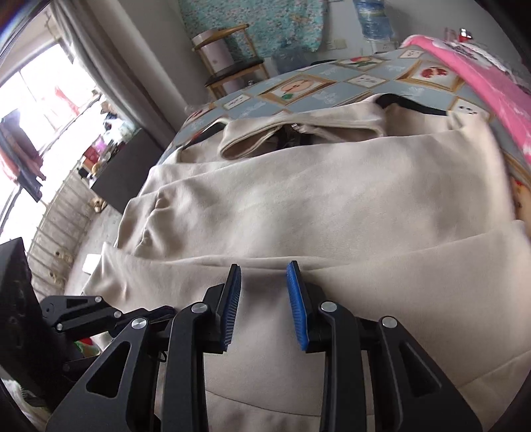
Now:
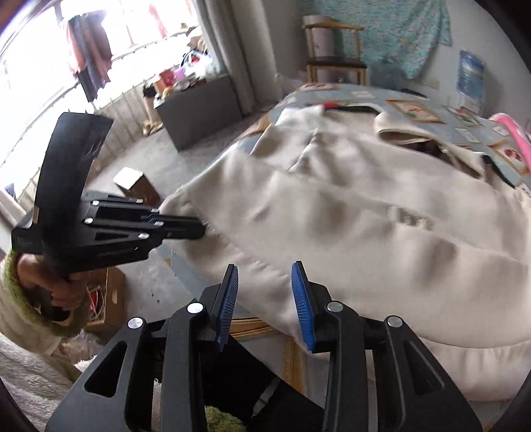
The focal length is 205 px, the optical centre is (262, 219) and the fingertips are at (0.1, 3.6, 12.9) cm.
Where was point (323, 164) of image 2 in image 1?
[159, 234]
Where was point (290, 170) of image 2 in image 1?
[133, 255]
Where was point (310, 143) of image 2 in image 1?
[153, 210]
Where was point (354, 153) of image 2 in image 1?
[188, 201]
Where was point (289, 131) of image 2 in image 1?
[142, 202]
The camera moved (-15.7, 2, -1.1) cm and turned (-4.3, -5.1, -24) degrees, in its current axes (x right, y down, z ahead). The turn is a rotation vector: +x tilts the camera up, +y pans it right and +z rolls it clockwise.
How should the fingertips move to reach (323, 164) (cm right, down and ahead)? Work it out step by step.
Same point in image 1: (159, 234)
Lens distortion: too large to triangulate
Estimated depth: about 22.2 cm
Right of the camera: about 6.9 cm
Down from the camera: about -6.3 cm
Offset = (right, down, depth) - fingertips = (6.9, -6.3, 22.2) - (0.1, 3.6, 12.9) = (6.8, -9.9, 9.3) cm
Between the fingers? no
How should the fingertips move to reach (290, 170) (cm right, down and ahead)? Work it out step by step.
Same point in image 1: (133, 255)
Lens distortion: too large to triangulate
Estimated depth: about 21.5 cm
Right of the camera: about 3.0 cm
Down from the camera: about -5.3 cm
Offset = (right, down, depth) - fingertips = (3.0, -5.3, 21.5) - (0.1, 3.6, 12.9) = (2.9, -8.9, 8.6) cm
Between the fingers? no
